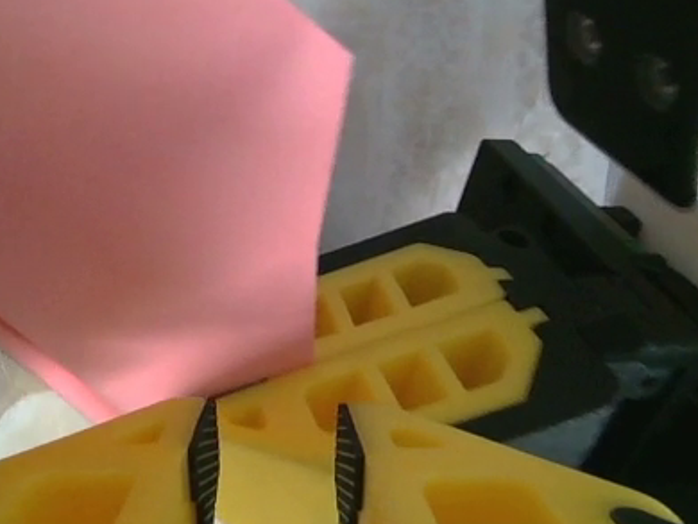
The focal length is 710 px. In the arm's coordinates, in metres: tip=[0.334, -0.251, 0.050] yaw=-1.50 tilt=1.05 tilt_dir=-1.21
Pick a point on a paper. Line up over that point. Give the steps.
Paper: pixel (34, 101)
Going straight down, the gripper lands at: (101, 373)
Error right in the picture ≈ -0.009 m
Error up in the picture ≈ 0.044 m
Picture right, in the arm's axes = (cos(yaw), sin(yaw)) = (cos(-1.50), sin(-1.50)) = (0.071, -0.997)
Picture up, in the arm's axes = (-sin(yaw), cos(yaw)) = (0.997, 0.071)
Move = error right * picture right + error up * picture up = -0.009 * (0.071, -0.997) + 0.044 * (0.997, 0.071) = (0.043, 0.012) m
New position = tip + move = (0.334, -0.251) + (0.043, 0.012) = (0.377, -0.239) m
Distance to move = sqrt(0.043^2 + 0.012^2) = 0.045 m
Lined up before the move (within 0.02 m)? 0.045 >= 0.02, so no
